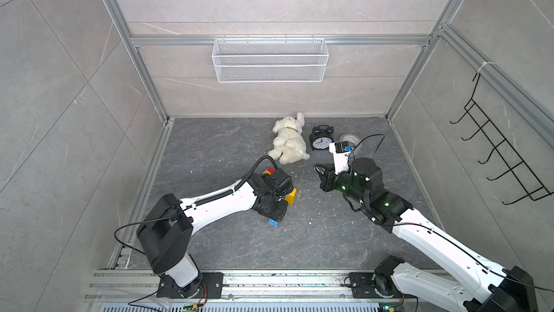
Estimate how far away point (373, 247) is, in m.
0.831
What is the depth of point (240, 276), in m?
0.782
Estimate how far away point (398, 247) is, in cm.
82.9
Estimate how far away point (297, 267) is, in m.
0.790
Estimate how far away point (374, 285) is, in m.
0.743
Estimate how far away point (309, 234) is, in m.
0.857
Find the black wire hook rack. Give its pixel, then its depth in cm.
(472, 107), 77.6 cm
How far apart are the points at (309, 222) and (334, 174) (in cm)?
30.0
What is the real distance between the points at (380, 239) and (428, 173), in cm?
39.4
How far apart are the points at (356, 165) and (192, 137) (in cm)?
81.3
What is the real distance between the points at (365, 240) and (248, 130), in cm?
68.7
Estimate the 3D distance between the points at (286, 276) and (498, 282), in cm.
54.4
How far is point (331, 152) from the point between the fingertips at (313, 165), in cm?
9.8
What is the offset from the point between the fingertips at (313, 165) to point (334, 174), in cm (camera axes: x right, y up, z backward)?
4.1, -1.4, 9.5
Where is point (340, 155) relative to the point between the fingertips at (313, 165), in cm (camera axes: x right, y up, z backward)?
5.4, 3.9, 9.9
